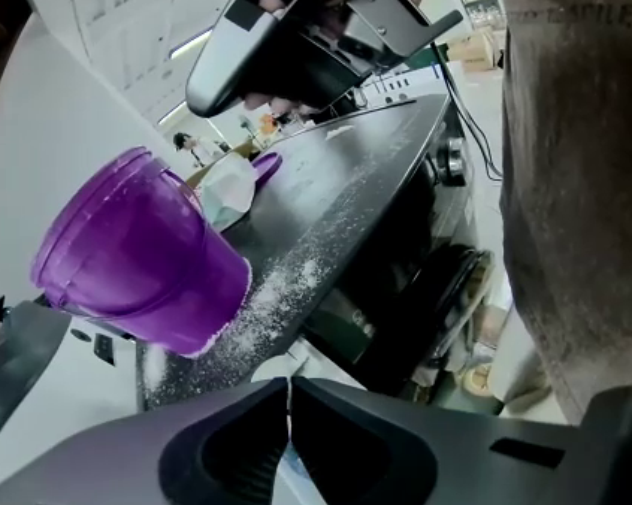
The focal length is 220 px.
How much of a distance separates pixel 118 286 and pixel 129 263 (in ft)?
0.064

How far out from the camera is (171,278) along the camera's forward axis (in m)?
0.153

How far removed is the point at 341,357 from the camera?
0.191m

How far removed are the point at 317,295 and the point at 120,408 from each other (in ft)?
1.378

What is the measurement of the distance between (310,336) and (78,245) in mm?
179

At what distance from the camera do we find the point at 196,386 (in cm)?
16.1

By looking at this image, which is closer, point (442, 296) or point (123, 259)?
point (123, 259)

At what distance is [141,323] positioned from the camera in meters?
0.148

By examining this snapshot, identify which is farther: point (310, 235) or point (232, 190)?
point (232, 190)

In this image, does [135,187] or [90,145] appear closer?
[135,187]

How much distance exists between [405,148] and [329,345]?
22.1cm

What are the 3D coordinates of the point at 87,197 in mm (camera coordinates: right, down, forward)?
(-145, -38, 101)

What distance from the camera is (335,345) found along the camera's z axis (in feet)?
0.613

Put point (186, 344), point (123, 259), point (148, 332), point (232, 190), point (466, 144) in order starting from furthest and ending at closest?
point (232, 190), point (466, 144), point (186, 344), point (148, 332), point (123, 259)

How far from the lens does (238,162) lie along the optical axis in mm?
423

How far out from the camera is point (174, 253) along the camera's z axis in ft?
0.508

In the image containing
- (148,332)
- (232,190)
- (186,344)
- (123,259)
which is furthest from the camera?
(232,190)

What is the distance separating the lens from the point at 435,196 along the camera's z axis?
248 mm

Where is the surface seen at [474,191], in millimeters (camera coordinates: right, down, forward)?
(274, -105, 351)

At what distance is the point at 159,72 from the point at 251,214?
4.005m

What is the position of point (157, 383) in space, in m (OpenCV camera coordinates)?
(-0.173, 0.146, 0.190)

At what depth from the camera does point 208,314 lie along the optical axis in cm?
18.2

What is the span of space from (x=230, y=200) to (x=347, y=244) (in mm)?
248
